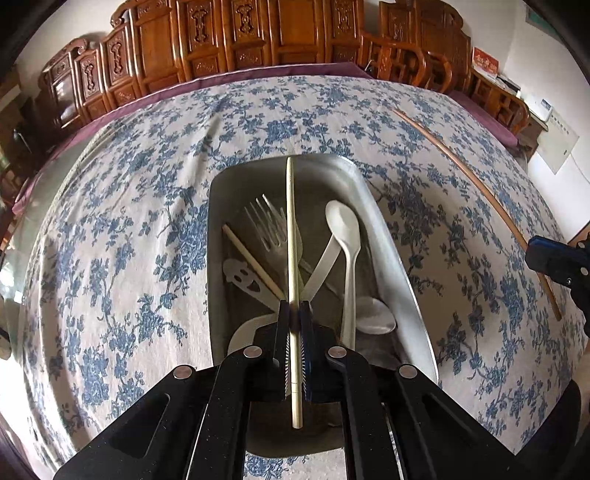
Q: What's the camera's distance to the table @ (x=443, y=236)? [inches]
A: about 8.2 inches
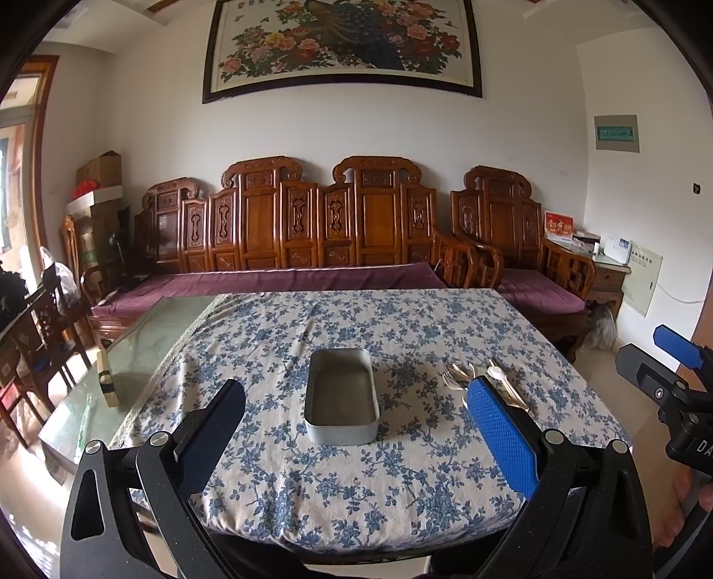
Q: What's the camera's distance to the empty grey metal tin @ (x=342, y=397)? [inches]
A: about 20.3 inches
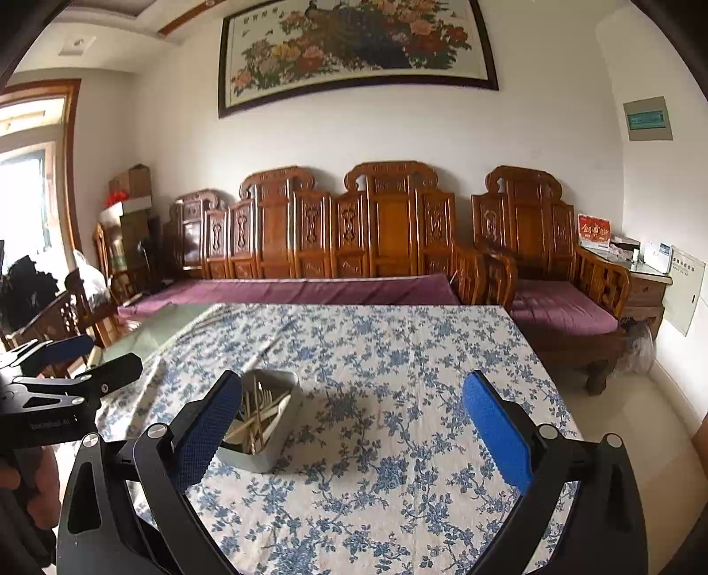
Q: What's the camera's distance to the flowered cloth @ (x=421, y=354)? [inches]
A: about 24.9 inches
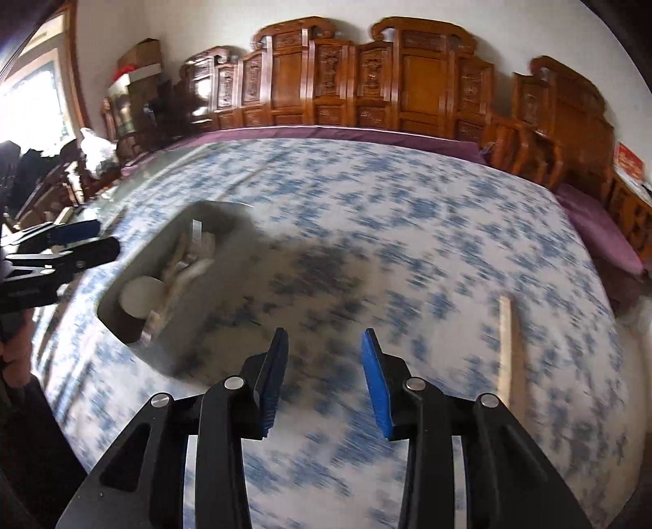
Q: What's the camera's distance to the loose chopstick @ (x=505, y=350)? [inches]
A: about 7.4 inches
